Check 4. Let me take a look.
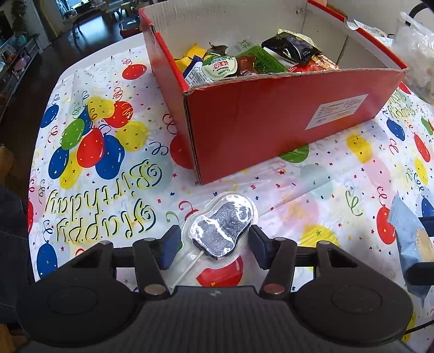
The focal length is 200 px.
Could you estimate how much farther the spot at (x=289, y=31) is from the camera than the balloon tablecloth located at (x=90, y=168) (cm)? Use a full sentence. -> The depth of the spot at (x=289, y=31) exceeds that of the balloon tablecloth located at (x=90, y=168) by 6.0 centimetres.
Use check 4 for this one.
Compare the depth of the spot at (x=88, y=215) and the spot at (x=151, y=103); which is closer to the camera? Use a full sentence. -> Out of the spot at (x=88, y=215) and the spot at (x=151, y=103), closest to the camera is the spot at (x=88, y=215).
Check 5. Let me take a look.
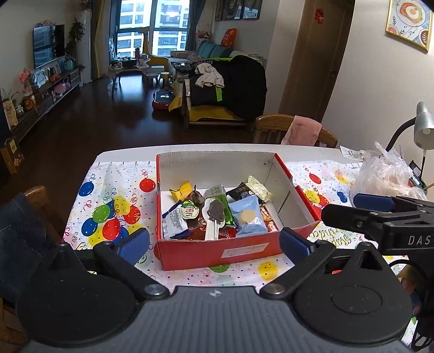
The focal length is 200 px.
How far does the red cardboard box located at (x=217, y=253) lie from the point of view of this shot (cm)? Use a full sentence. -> In camera coordinates, the red cardboard box located at (x=217, y=253) has a depth of 31.1 centimetres.
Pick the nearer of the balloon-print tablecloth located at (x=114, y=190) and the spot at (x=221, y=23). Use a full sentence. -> Of the balloon-print tablecloth located at (x=114, y=190) and the spot at (x=221, y=23), the camera is closer to the balloon-print tablecloth located at (x=114, y=190).
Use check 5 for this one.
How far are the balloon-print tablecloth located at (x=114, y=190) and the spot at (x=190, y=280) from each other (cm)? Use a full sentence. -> The distance separating the balloon-print tablecloth located at (x=114, y=190) and the spot at (x=190, y=280) is roughly 27.2 centimetres.
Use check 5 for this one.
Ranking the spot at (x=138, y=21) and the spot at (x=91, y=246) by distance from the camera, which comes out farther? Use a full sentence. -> When the spot at (x=138, y=21) and the spot at (x=91, y=246) are compared by camera distance, the farther is the spot at (x=138, y=21).
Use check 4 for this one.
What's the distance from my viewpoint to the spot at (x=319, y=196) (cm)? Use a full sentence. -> The image puts the spot at (x=319, y=196) at a depth of 17.9 centimetres.
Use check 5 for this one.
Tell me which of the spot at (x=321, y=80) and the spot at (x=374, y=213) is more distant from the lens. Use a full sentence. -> For the spot at (x=321, y=80) versus the spot at (x=374, y=213), the deeper object is the spot at (x=321, y=80).
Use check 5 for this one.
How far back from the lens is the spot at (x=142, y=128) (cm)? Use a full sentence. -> The estimated depth of the spot at (x=142, y=128) from the camera is 213.9 centimetres.
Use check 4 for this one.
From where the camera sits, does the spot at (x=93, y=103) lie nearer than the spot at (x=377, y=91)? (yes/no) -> no
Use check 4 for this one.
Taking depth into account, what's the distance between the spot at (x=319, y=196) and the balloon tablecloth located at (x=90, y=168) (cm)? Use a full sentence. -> From the spot at (x=319, y=196) to the balloon tablecloth located at (x=90, y=168) it is 24.4 centimetres.
